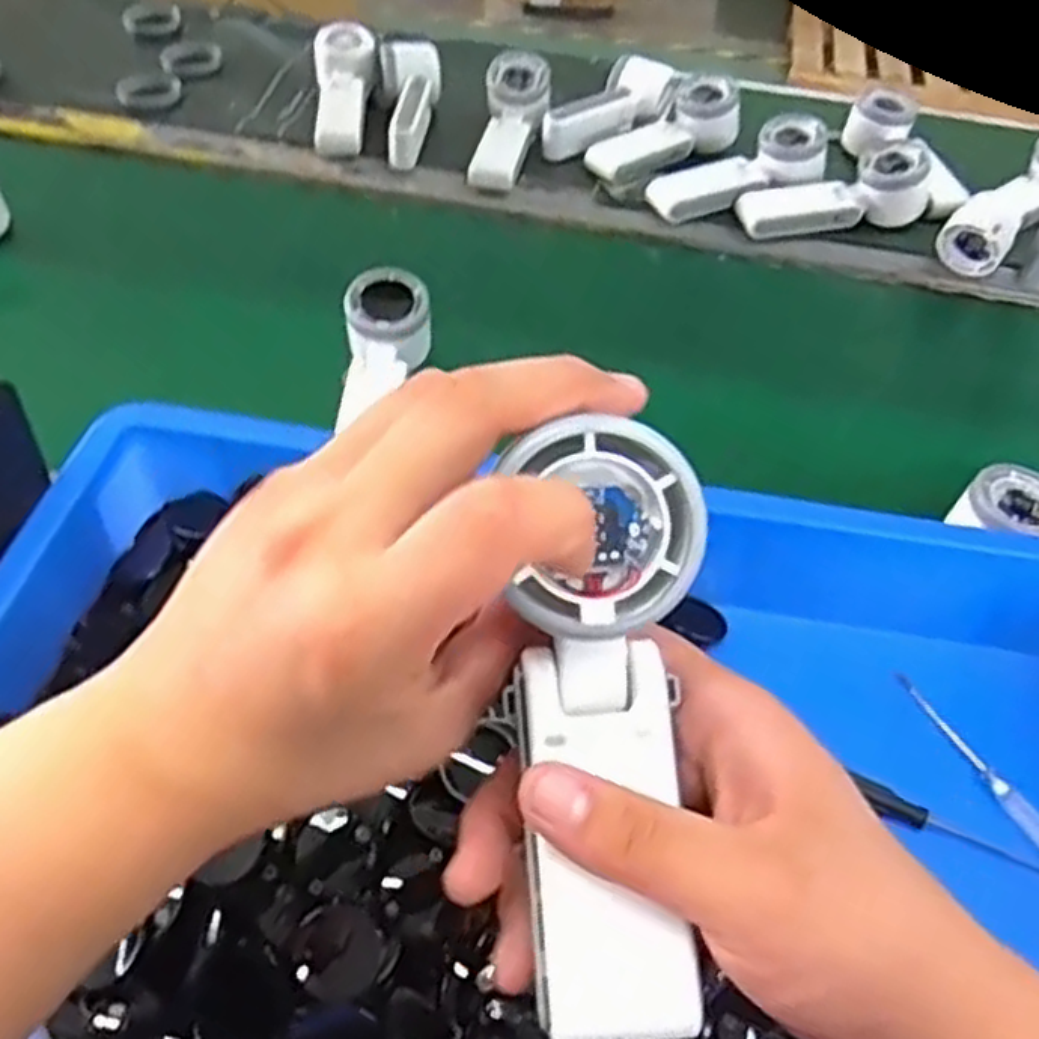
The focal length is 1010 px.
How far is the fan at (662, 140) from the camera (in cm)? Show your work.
Edge pixels: (602, 182), (738, 88)
True size ~ 15.6 cm
Size in the image = sqrt((738 - 602)**2 + (182 - 88)**2) = 165 px
Depth = focal length * true size / size in the image = 1010 * 15.6 / 165 = 95.5 cm
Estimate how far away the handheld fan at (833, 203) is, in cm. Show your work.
Edge pixels: (742, 227), (932, 165)
True size ~ 17.8 cm
Size in the image = sqrt((932 - 742)**2 + (227 - 165)**2) = 200 px
Depth = focal length * true size / size in the image = 1010 * 17.8 / 200 = 89.9 cm
